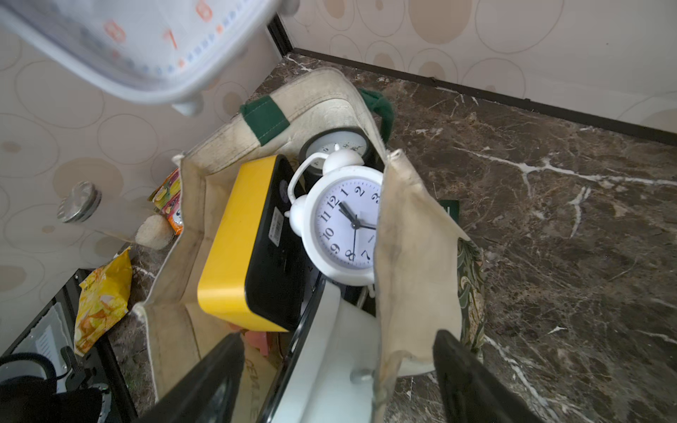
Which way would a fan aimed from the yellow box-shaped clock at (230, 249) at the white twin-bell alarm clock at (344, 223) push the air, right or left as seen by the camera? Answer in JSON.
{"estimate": "right"}

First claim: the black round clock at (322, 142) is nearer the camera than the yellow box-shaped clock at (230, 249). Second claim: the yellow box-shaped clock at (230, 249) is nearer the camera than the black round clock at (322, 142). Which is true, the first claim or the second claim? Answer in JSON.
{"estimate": "the second claim"}

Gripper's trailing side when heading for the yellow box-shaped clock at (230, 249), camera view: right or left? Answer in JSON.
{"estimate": "right"}

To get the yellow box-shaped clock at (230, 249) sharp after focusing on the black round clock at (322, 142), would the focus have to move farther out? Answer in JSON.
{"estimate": "no"}

